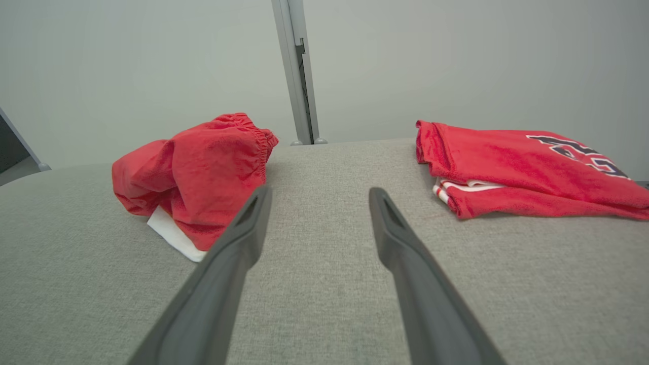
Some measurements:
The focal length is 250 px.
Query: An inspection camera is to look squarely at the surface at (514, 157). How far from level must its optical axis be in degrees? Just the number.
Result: 73
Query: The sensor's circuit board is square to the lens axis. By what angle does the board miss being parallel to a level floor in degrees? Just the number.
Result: 54
